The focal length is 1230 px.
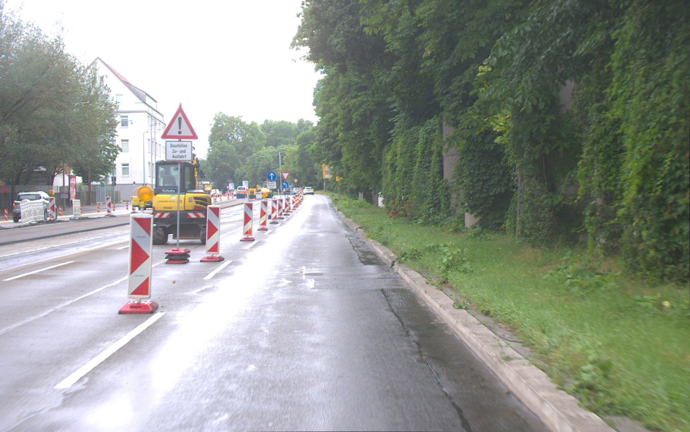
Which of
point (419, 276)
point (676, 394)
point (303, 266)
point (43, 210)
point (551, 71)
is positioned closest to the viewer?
point (676, 394)

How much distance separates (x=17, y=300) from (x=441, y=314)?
636 centimetres

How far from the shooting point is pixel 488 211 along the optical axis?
120ft

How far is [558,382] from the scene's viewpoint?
356 inches

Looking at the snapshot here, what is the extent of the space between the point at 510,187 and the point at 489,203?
1559 mm

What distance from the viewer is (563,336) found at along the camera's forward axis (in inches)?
443

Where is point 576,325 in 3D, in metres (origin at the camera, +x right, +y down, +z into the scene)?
(2.26, 1.09, 11.89)

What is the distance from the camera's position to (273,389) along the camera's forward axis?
9.83m

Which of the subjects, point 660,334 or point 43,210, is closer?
point 660,334

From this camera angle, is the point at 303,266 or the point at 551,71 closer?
the point at 551,71

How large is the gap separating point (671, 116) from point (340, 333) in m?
4.87

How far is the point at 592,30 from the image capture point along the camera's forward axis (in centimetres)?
2038

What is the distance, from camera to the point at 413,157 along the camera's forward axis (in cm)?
5595

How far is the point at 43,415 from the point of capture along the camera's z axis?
8.65 meters

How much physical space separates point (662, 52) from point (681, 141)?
50.5 inches

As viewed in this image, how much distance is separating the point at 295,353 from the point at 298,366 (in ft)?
3.23

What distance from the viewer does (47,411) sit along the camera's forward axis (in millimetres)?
8847

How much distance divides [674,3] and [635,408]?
7.92 metres

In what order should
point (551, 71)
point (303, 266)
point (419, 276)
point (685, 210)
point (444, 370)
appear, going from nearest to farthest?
point (444, 370) < point (685, 210) < point (551, 71) < point (419, 276) < point (303, 266)

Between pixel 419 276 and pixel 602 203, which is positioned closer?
pixel 602 203

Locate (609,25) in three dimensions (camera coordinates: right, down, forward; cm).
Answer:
(426, -296, 1969)

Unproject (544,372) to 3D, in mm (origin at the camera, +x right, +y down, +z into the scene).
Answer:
(1601, 1260, 9749)

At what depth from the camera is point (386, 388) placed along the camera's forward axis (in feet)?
32.3
